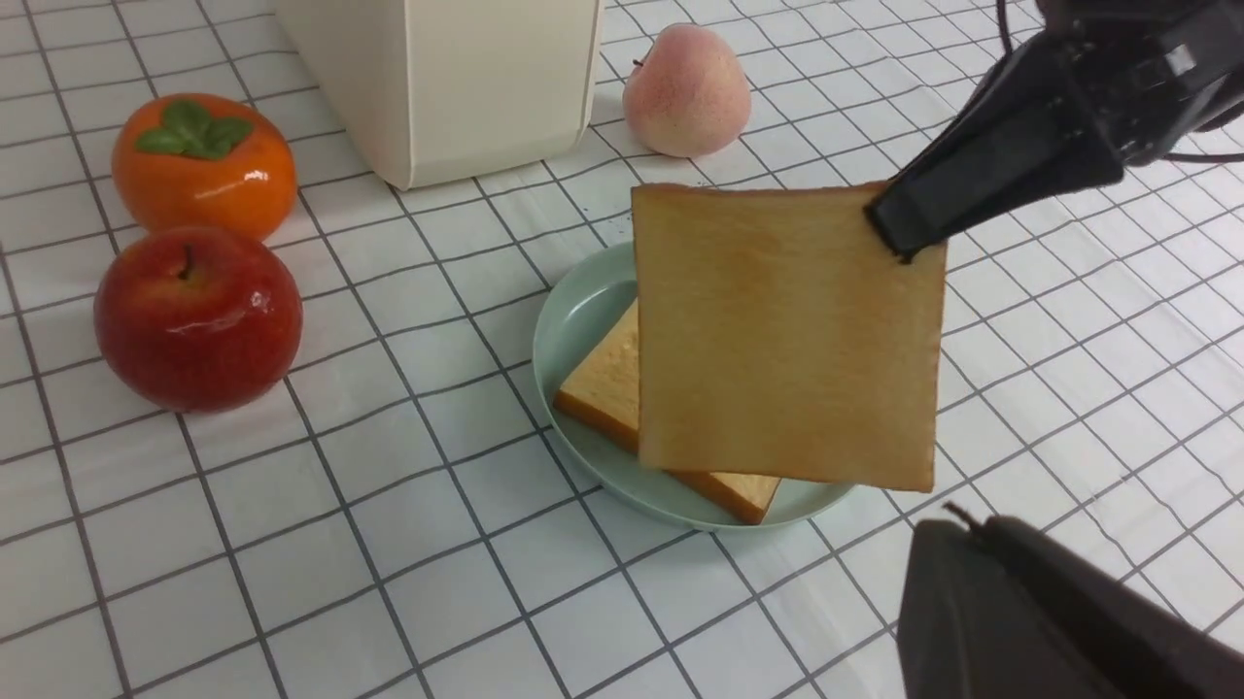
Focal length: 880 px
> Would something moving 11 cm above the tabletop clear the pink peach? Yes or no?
yes
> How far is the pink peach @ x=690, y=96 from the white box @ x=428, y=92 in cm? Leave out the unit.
17.2
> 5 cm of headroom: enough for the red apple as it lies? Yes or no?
no
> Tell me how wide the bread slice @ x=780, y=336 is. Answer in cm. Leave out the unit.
11.0
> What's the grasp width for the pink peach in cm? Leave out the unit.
7.7
